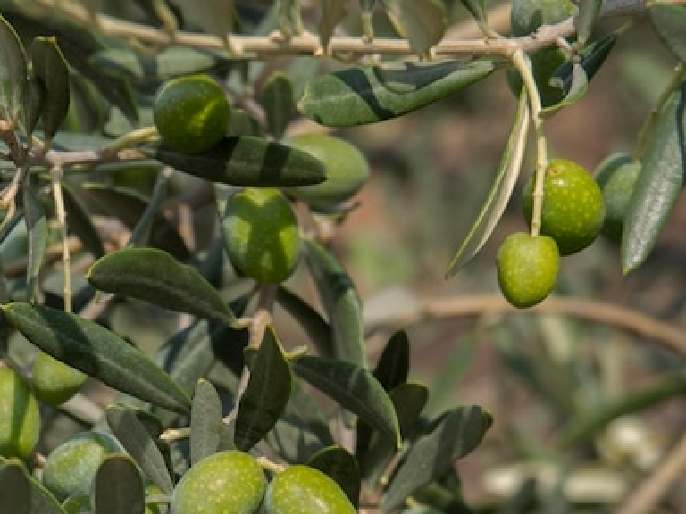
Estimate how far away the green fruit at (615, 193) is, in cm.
84.0
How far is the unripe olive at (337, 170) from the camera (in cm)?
88.6
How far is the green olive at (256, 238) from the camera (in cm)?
84.8
